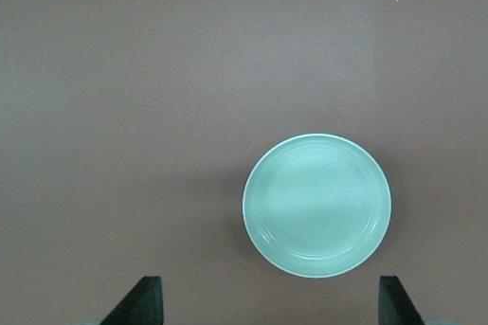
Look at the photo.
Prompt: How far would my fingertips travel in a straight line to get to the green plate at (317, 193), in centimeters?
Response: 34.2cm

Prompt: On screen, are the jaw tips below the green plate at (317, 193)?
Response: yes

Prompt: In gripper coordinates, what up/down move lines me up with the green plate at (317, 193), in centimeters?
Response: 3.4cm down

